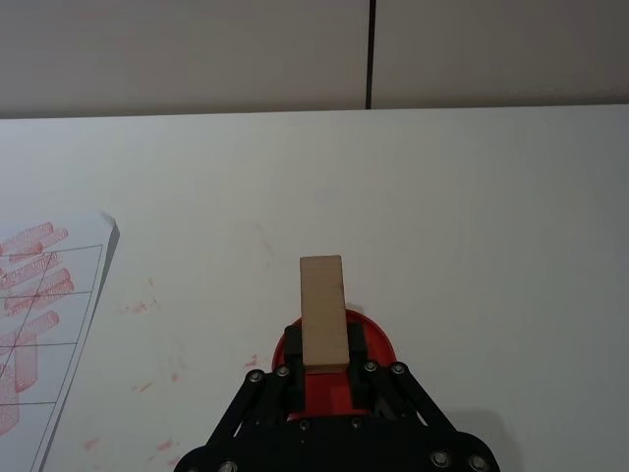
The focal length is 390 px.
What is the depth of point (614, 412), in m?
0.185
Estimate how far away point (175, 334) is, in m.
0.229
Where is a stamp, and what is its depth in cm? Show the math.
Pixel: (323, 310)
Edge pixels: (321, 255), (326, 371)
Apparent size = sqrt((326 - 321)^2 + (371 - 255)^2) = 116 px
Physical size: about 4.9 cm
Distance from the camera = focal length * physical size / apparent size = 390 * 4.9 / 116 = 16.5 cm
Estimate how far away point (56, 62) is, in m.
0.314
